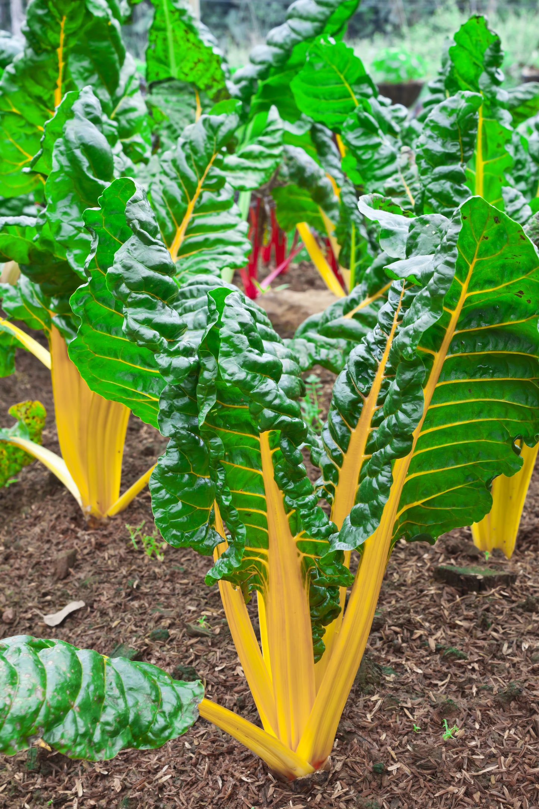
the small weed sprout at (x=312, y=403) depth estimate (centimeters) = 134
farther from viewpoint the bark mulch piece at (x=473, y=577) vs the dark green leaf at (x=107, y=315) = bark mulch piece
estimated 3D distance, the dark green leaf at (x=107, y=315) to the bark mulch piece at (x=473, y=577) (centimeters) = 42
viewer distance to the green crinkled leaf at (x=221, y=418) (centimeters) = 68
the yellow stem at (x=366, y=584) observed depth (centimeters) = 69
